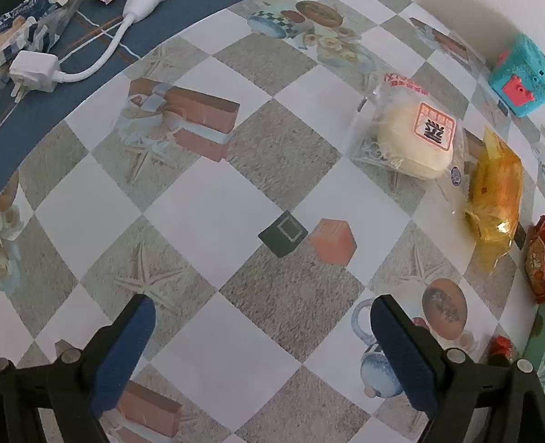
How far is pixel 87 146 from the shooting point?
16.5 cm

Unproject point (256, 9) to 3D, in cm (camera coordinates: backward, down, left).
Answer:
(-22.3, -21.2, 1.3)

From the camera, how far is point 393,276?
6.75 inches

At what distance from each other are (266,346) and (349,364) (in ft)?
0.178

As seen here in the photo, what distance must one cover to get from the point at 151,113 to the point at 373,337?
21.5 centimetres

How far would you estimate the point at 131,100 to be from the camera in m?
0.179

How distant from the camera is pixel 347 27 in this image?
0.232 metres

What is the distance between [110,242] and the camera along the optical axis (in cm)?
15.3

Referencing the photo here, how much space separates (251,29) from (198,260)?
20.8 cm

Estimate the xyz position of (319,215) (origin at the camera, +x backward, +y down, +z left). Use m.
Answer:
(-0.175, -0.004, -0.029)

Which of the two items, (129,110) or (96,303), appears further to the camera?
(129,110)

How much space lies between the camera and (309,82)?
0.203 metres

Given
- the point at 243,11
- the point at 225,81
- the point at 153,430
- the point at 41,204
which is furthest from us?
the point at 243,11

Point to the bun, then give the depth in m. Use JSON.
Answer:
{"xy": [415, 141], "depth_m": 0.156}

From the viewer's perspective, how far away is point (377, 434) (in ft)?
0.466

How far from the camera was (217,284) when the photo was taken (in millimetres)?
156

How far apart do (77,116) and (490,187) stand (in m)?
0.327
